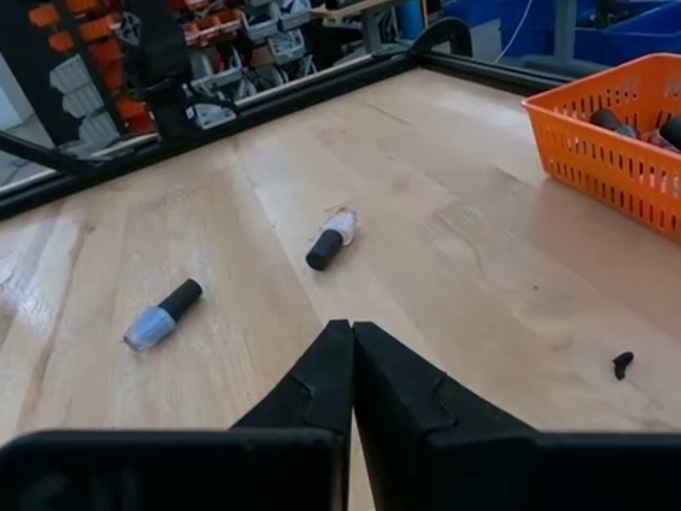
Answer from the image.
> farther from camera: point <77, 102> than point <651, 131>? True or false?
true
> Estimate how far from the lens point <134, 419> is. Give it in inches. No need to be exact.
approx. 10 inches
> Which object, point <380, 97> or point <46, 364>, has more distance to the camera?
point <380, 97>
> need distance point <651, 131> to point <541, 104>
Give it in inches. No need to be exact.
approx. 4 inches
> How far back from the lens is point <34, 328>, in inches? No need to be exact.
approx. 14 inches
> What distance is point <541, 104> from the camera at, in inches? No need to be exact.
approx. 14 inches
